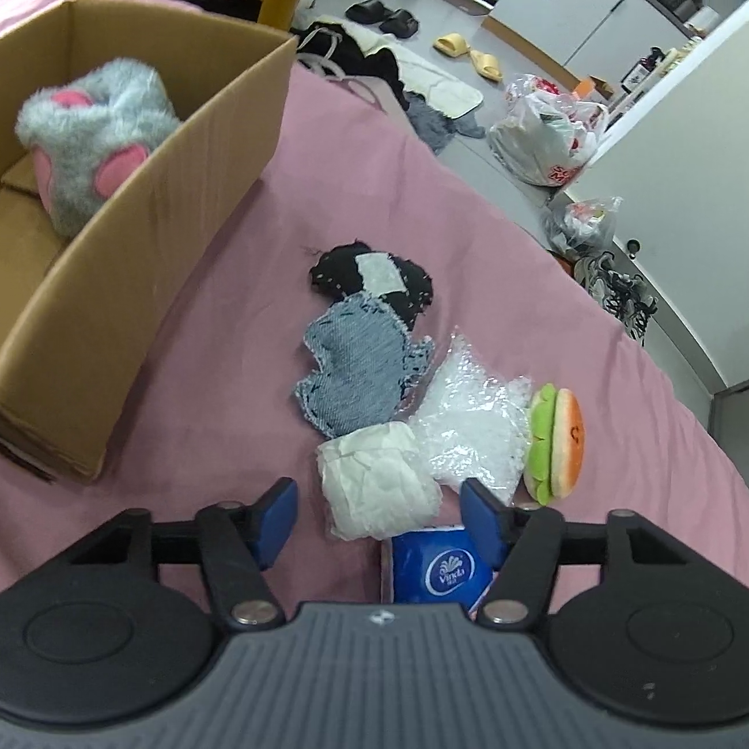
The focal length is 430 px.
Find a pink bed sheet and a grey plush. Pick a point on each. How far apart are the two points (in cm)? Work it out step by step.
Pink bed sheet: pixel (210, 425), depth ≈ 16.3 cm
Grey plush: pixel (370, 362), depth ≈ 17.5 cm
Gap across the image ≈ 6.9 cm
Depth gap = 17.5 - 16.3 = 1.2 cm
Total distance = sqrt(gap across the image^2 + depth gap^2) = sqrt(6.9^2 + 1.2^2) = 7.0 cm
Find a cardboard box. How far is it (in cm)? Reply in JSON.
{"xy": [40, 329], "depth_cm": 6.9}
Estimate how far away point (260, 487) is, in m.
0.163
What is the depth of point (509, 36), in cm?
157.9
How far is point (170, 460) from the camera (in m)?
0.152
